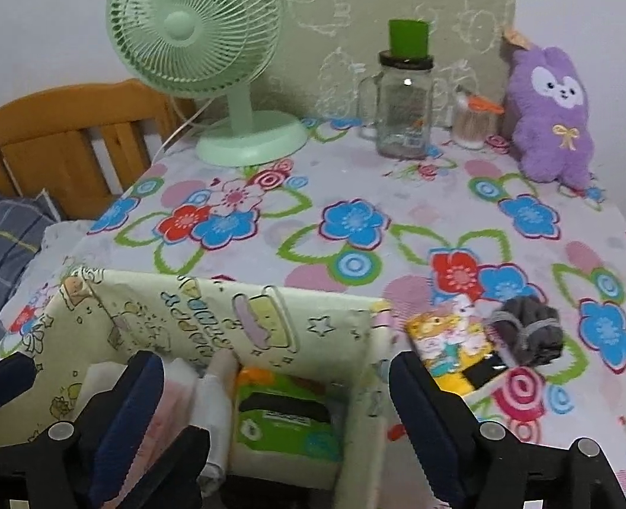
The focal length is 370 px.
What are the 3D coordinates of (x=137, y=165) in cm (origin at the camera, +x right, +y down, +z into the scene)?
(-37.7, -19.6, 71.1)

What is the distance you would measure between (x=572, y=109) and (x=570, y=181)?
0.10m

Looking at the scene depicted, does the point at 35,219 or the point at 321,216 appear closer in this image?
the point at 321,216

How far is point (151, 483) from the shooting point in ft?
0.26

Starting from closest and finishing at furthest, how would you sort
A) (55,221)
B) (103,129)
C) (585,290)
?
1. (585,290)
2. (103,129)
3. (55,221)

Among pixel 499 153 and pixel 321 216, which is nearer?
pixel 321 216

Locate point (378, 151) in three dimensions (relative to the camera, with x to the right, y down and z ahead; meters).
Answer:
(0.094, -0.144, 0.493)

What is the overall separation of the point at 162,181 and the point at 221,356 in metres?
0.35

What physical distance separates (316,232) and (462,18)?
41.9 centimetres

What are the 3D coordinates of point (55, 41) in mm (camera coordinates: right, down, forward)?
(-542, -472, 543)

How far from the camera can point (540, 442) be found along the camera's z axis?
0.642 ft

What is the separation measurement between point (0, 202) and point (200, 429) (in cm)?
106.2

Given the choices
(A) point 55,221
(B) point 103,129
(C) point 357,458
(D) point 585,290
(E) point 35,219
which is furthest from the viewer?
(A) point 55,221

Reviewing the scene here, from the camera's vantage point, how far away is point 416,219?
38.2cm

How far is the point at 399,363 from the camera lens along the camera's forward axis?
110mm

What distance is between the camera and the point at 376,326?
16.6cm

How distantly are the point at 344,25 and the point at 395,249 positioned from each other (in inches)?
15.14

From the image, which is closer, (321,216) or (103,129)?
(321,216)

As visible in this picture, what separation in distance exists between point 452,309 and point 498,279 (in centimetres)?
9.5

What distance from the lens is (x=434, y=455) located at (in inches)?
3.08

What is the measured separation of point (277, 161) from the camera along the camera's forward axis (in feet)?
1.62

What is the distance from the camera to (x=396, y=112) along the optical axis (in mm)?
436

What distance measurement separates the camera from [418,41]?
382 mm
